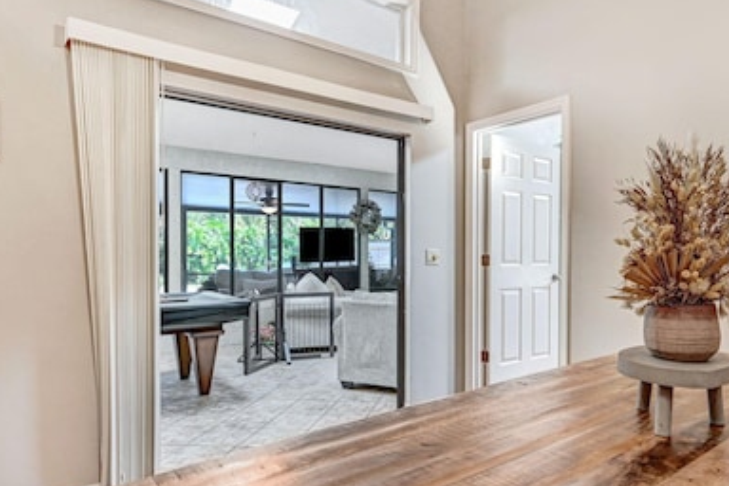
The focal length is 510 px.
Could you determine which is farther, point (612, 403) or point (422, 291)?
point (422, 291)

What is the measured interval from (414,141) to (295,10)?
3.39 ft

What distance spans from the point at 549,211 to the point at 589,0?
5.05 ft

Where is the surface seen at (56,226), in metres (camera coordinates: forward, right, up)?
(2.45, -1.25, 0.06)

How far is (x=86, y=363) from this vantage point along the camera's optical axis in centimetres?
249

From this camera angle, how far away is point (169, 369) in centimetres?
542

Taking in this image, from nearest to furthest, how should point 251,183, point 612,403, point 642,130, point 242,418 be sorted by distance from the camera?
point 612,403
point 642,130
point 242,418
point 251,183

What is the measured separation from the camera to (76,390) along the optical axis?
8.11ft

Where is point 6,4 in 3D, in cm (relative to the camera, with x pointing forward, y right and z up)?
(238, -136, 93)

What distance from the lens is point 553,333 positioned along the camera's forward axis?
3.72 meters

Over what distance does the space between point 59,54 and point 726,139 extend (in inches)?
115

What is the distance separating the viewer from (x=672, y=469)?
0.76m

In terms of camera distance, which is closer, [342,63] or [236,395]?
[342,63]

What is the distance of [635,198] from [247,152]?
715 cm

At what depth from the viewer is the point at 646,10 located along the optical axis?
8.19ft

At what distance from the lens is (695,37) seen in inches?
89.3

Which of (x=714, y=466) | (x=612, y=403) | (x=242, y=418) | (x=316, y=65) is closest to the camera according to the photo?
(x=714, y=466)

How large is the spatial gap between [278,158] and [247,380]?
165 inches

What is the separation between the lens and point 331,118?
10.2ft

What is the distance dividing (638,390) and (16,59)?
2614 millimetres

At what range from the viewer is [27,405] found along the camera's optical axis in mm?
2397

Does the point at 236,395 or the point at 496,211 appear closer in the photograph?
the point at 496,211

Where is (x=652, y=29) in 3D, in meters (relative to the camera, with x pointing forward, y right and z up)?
(2.46, 1.49, 1.11)
